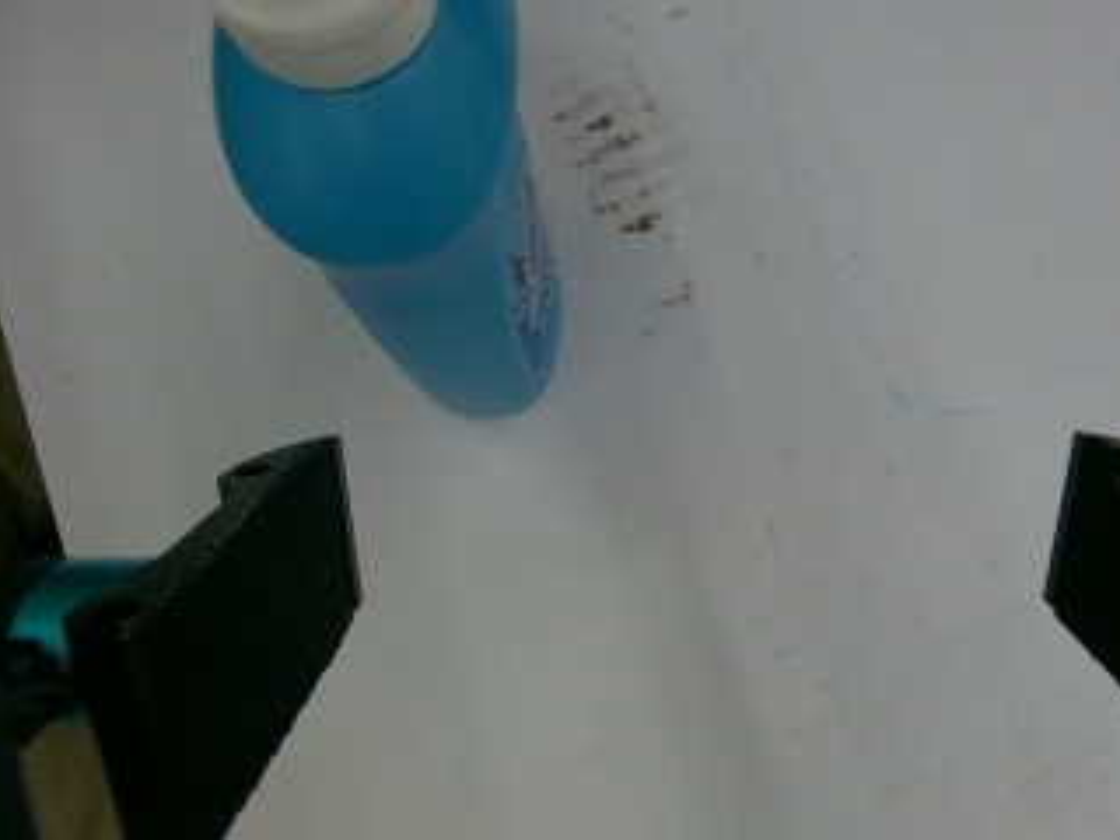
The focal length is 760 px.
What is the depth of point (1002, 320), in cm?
29.6
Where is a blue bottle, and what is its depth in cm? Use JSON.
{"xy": [365, 85], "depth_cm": 11.2}
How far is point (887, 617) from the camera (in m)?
0.28
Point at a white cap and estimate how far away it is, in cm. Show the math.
Pixel: (323, 43)
Edges: (239, 45), (418, 45)
Apparent span = 418 - 239 = 179 px
Real span: about 2.4 cm
Distance = focal length * real span / apparent span = 760 * 2.4 / 179 = 10.2 cm
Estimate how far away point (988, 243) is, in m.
0.30
